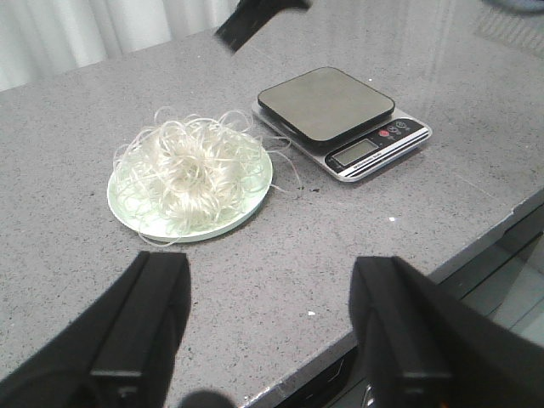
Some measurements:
i need the depth for the point at [486, 166]
Measure in m.

The point at [486, 166] sits about 0.485 meters away.

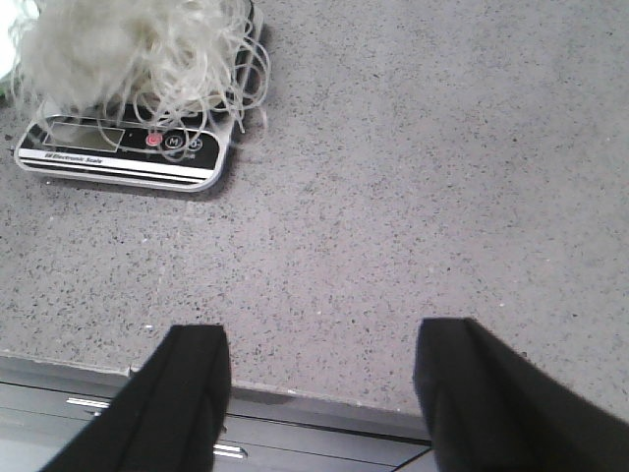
i need the depth for the point at [397, 127]
Measure in m.

The point at [397, 127] sits about 0.391 meters away.

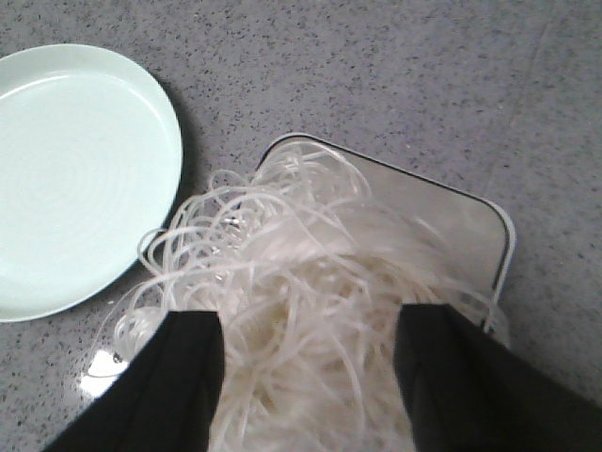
i need the depth for the point at [600, 339]
Measure in m.

The point at [600, 339] sits about 0.253 meters away.

